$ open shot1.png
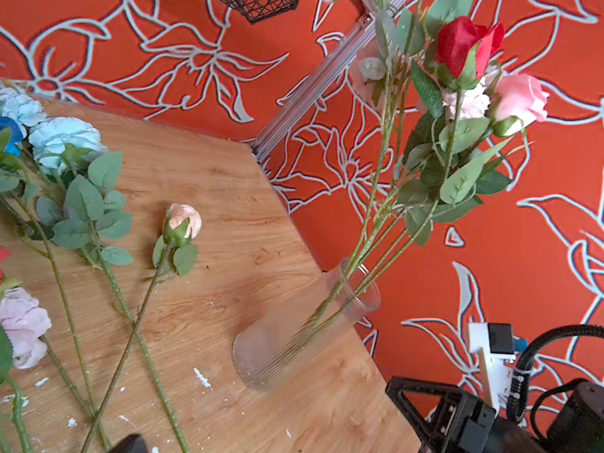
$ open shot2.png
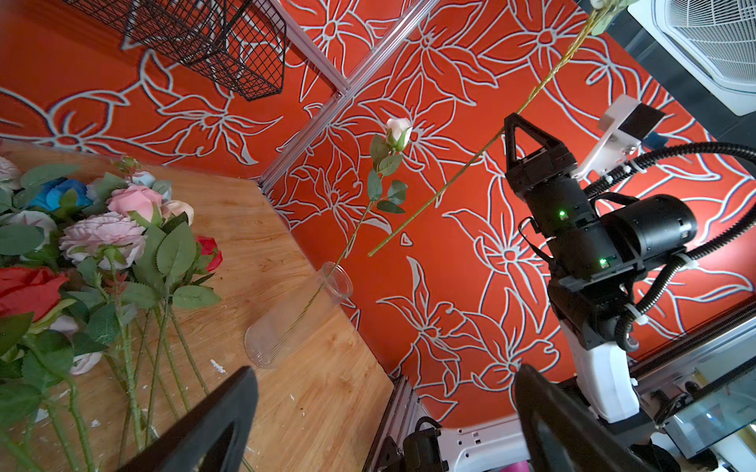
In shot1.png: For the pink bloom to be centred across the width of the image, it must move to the left.
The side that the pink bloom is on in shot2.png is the left.
